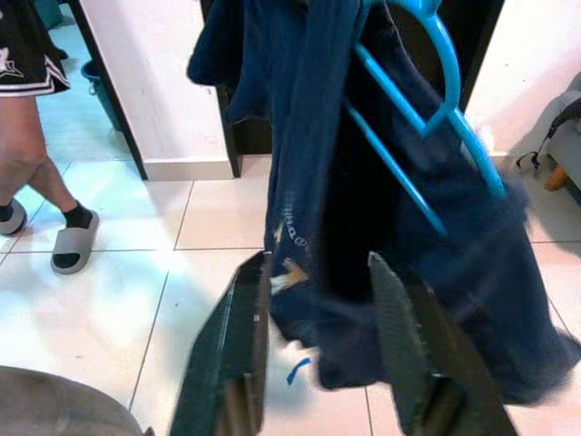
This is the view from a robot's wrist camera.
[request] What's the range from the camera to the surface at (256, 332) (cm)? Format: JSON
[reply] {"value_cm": 7.6}
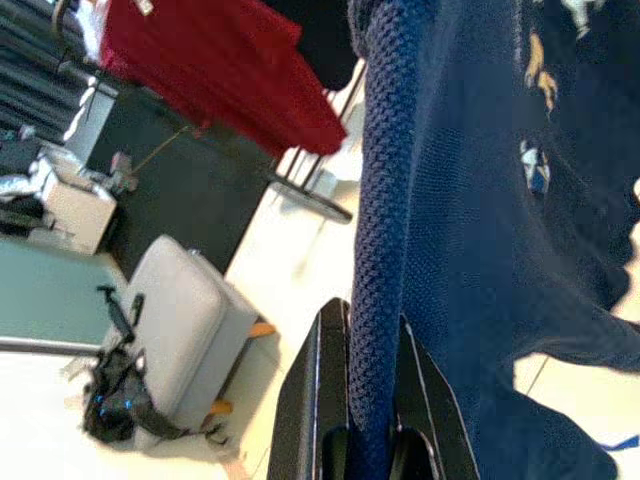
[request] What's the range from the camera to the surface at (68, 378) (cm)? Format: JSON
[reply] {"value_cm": 111.9}
